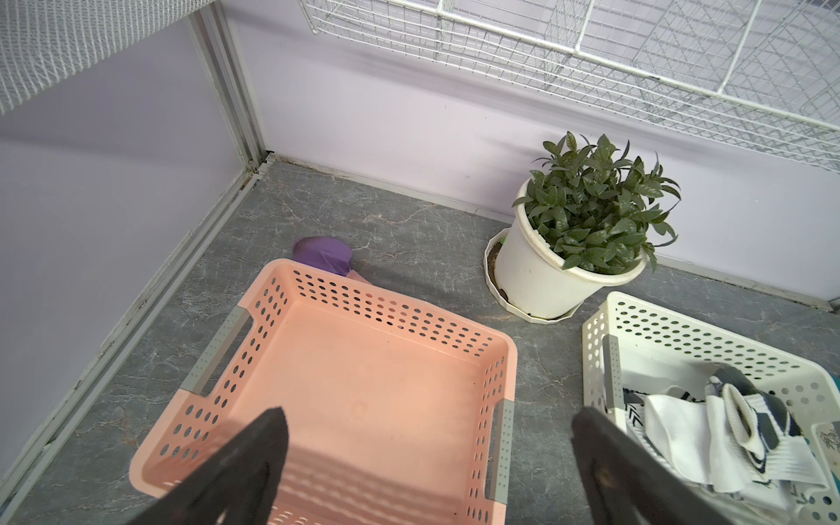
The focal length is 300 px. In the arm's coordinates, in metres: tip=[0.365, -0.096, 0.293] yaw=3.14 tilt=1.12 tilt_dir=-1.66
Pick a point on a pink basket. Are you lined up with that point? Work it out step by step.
Pink basket: at (389, 378)
Spot straight below the gripper: (377, 473)
Error right in the picture ≈ 0.007 m
Error up in the picture ≈ 0.092 m
Picture right, in the arm's axes = (cos(yaw), sin(yaw)) = (cos(3.14), sin(3.14)) = (-1.000, 0.002)
Picture up, in the arm's axes = (-sin(yaw), cos(yaw)) = (-0.002, -1.000)
Move = error right · picture right + error up · picture up = 0.007 · (-1.000, 0.002) + 0.092 · (-0.002, -1.000) = (-0.007, -0.092) m
Goal = tip + move = (0.365, -0.096) + (-0.007, -0.092) = (0.358, -0.188) m
Length of the move = √((-0.007)² + (-0.092)²) = 0.092 m
Lined up (within 0.02 m)? 0.092 ≥ 0.02, so no
